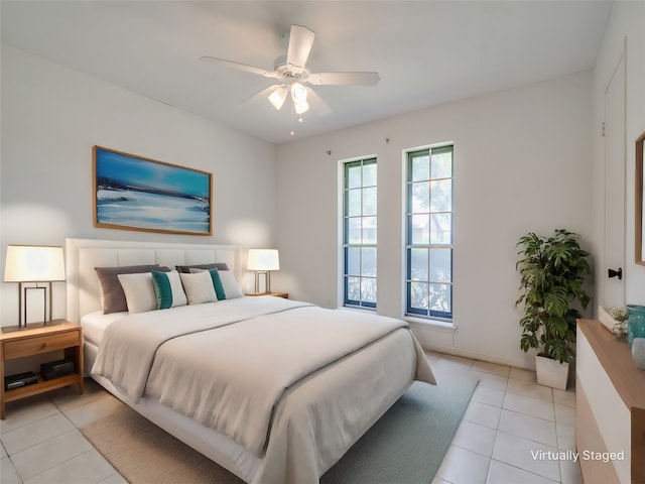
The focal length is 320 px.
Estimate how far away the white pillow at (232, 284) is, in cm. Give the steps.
Opposite edges: (227, 270), (235, 298)
Actual span ≈ 34.0 cm
Apparent span = √((235 - 227)² + (298 - 270)²) = 29 px
Distance = focal length × actual span / apparent span = 320 × 34.0 / 29 = 375.2 cm
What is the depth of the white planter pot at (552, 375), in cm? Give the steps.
Opposite edges: (535, 369), (568, 377)
Actual span ≈ 30.2 cm
Apparent span = √((568 - 535)² + (377 - 369)²) = 34 px
Distance = focal length × actual span / apparent span = 320 × 30.2 / 34 = 284.2 cm
